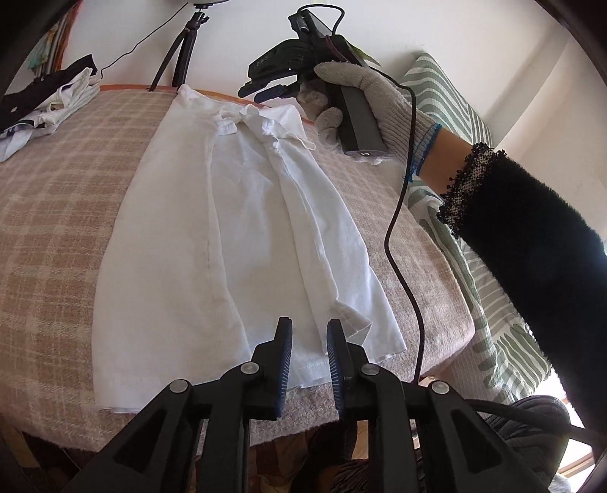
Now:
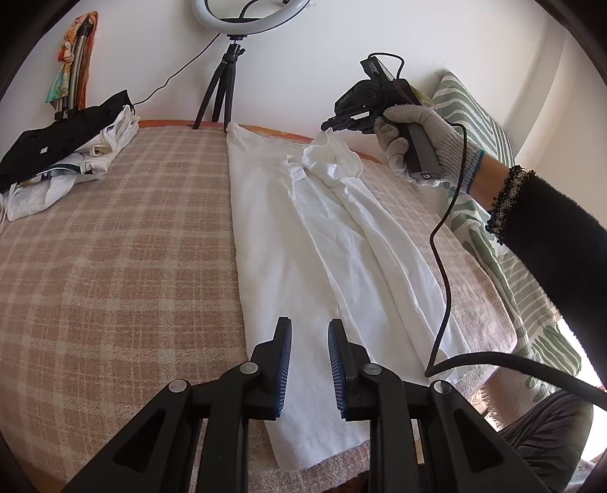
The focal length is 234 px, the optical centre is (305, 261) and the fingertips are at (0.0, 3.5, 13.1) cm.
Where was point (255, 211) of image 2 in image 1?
[162, 154]
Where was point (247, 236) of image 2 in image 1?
[142, 174]
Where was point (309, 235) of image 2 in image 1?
[207, 176]
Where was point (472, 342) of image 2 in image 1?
[407, 320]
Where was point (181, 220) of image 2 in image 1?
[98, 162]
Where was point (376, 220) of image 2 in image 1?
[302, 172]
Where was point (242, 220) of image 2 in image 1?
[146, 161]
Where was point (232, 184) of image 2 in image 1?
[155, 133]
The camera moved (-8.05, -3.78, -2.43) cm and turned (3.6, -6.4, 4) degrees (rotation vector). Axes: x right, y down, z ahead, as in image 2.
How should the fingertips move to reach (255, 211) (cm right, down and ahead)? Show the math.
Match in image 1: (162, 154)
Lens distortion: too large to triangulate
Depth by eye ≈ 24.4 cm
Right of the camera ≈ -5.4 cm
Down from the camera ≈ -5.4 cm
Offset = (right, down, depth) - fingertips = (-5.4, -5.4, 24.4) - (0.0, 3.5, 13.1) = (-5.4, -8.9, 11.3) cm
Between the fingers? no
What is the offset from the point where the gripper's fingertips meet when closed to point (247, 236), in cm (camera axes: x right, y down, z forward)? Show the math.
Match in image 1: (142, 174)
Lens distortion: too large to triangulate
Depth by eye ≈ 21.4 cm
Right of the camera = (x - centre x) · depth / focal length = (247 - 305) · 21.4 / 234 = -5.3 cm
Down from the camera = (y - centre y) · depth / focal length = (236 - 261) · 21.4 / 234 = -2.3 cm
Offset = (right, down, depth) - fingertips = (-5.3, -2.3, 21.4) - (0.0, 3.5, 13.1) = (-5.3, -5.8, 8.3) cm
Between the fingers? no
